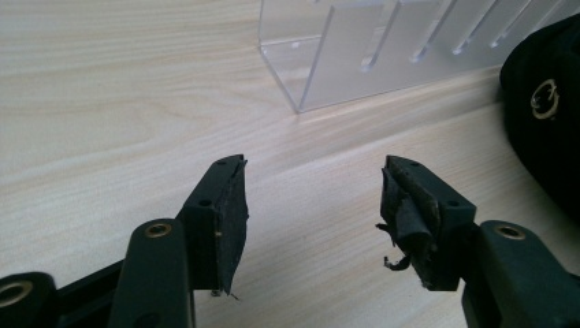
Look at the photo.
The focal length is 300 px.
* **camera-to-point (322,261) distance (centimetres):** 13.8
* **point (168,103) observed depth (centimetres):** 16.9
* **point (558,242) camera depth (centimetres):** 17.0
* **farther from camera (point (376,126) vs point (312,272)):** point (376,126)
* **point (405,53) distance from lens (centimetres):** 17.5
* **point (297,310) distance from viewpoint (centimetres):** 12.5
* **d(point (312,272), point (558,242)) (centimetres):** 14.9
